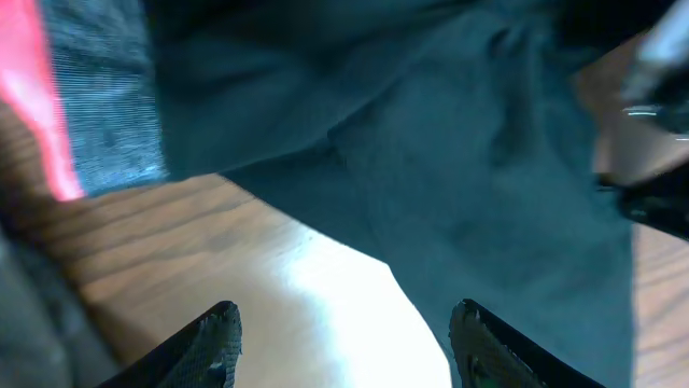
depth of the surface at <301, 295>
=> Close to 21.9 centimetres.
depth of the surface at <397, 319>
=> Close to 23.4 centimetres.
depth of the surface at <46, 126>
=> Close to 14.0 centimetres.
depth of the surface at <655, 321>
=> Close to 26.4 centimetres.
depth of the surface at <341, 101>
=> Close to 16.6 centimetres.
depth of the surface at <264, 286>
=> Close to 21.4 centimetres.
